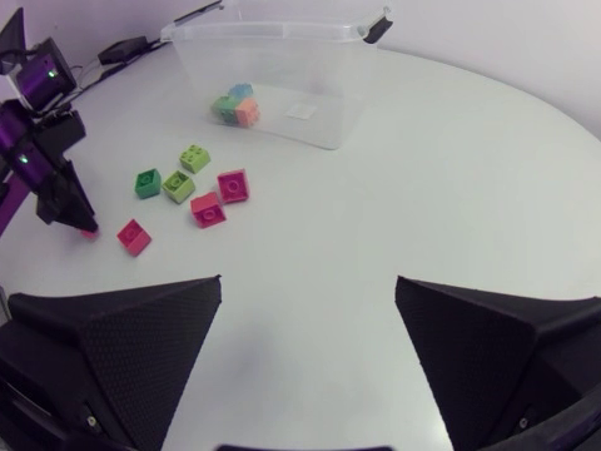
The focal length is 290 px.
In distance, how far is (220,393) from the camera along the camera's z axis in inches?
8.39

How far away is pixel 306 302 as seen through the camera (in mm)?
257

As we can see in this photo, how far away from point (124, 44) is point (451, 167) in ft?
3.820

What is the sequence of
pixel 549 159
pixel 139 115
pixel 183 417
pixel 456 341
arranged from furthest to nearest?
1. pixel 139 115
2. pixel 549 159
3. pixel 183 417
4. pixel 456 341

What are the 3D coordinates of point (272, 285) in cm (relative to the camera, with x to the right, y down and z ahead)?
(-2.7, 5.8, 27.1)

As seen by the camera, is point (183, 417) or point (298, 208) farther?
point (298, 208)

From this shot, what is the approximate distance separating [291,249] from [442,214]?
0.174 metres

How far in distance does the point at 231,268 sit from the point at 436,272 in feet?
0.680

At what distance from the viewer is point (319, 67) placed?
26.0cm

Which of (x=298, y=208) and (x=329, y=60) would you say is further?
(x=298, y=208)

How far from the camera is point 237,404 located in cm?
20.8

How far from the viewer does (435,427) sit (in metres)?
0.176

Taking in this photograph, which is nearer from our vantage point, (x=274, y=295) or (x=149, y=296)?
(x=149, y=296)

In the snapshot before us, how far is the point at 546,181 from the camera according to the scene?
30.7 cm

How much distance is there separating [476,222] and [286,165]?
245mm

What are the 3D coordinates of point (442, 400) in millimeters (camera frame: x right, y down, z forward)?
(42, 54, 67)

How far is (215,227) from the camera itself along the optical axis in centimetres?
31.5

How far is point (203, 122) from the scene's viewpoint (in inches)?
17.38

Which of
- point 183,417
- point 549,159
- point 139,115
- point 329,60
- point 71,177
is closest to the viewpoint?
point 183,417

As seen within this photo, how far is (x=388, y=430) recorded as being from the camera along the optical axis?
18.2cm

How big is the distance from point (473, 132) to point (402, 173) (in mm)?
172

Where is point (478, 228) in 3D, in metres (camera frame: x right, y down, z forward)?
(0.203, 0.006, 0.280)

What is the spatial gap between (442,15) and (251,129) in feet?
1.638
